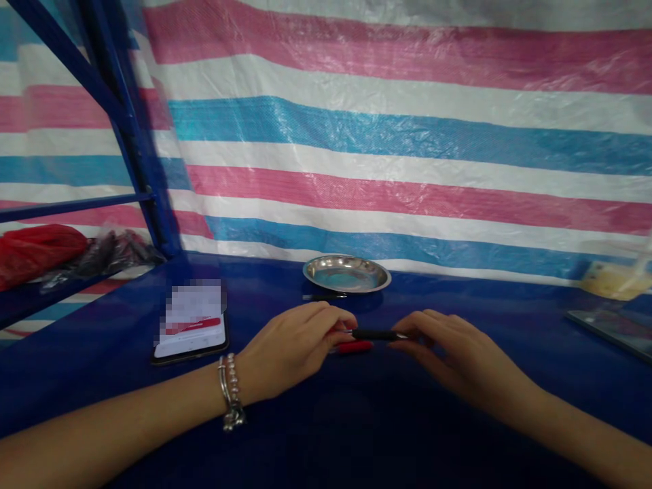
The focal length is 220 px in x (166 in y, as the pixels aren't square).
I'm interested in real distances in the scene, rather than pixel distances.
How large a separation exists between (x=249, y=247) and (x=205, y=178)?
0.21 meters

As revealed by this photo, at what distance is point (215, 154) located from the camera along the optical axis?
1.321ft

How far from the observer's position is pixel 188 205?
1.412 feet

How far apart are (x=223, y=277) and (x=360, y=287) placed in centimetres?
33.0

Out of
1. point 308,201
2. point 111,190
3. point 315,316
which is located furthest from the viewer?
point 111,190

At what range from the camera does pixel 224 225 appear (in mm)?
471

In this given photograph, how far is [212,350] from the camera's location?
0.22 meters

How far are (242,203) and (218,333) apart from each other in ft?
1.06

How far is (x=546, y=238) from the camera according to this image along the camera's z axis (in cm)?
46.7

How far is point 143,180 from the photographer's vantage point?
38.7cm

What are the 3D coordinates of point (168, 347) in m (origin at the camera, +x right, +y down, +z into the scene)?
(-0.167, 0.144, 0.216)

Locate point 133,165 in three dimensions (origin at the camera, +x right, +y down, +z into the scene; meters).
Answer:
(-0.352, -0.192, 0.374)

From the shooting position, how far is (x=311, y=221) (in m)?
0.43

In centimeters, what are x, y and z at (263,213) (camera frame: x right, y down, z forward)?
(-13.4, -8.7, 45.6)

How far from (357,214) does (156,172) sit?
38.4 centimetres

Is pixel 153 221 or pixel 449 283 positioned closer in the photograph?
pixel 153 221

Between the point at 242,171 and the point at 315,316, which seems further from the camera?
the point at 242,171

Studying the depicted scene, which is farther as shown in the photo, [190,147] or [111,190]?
[111,190]

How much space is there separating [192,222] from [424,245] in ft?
1.61

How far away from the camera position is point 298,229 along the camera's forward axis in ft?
1.43

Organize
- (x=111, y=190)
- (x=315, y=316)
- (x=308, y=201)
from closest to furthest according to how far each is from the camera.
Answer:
(x=315, y=316)
(x=308, y=201)
(x=111, y=190)

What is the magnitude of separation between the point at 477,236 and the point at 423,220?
0.395ft

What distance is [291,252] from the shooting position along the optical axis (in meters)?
0.48
